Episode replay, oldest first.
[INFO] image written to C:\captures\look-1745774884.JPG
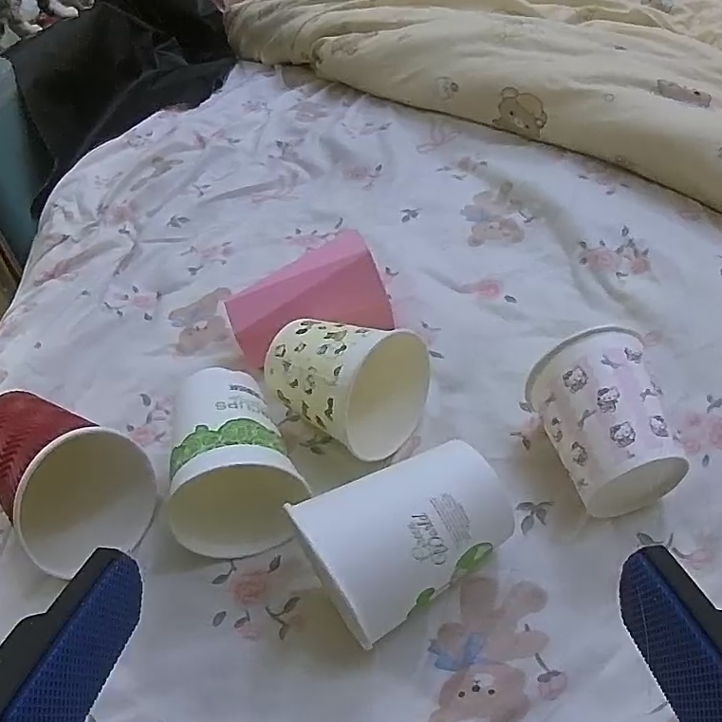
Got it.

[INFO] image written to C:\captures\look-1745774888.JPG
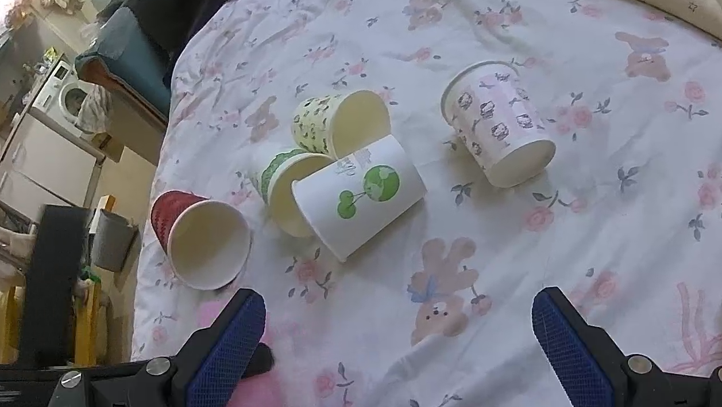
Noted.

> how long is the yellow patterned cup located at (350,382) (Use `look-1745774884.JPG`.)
around 90 mm
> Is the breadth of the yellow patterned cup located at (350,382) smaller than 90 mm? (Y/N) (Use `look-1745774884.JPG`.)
Y
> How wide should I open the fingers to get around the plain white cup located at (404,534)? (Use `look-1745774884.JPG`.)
55 mm
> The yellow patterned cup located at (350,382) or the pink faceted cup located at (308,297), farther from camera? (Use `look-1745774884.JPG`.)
The farther one is the pink faceted cup.
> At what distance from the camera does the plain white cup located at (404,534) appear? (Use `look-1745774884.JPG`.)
I'd say 220 mm.
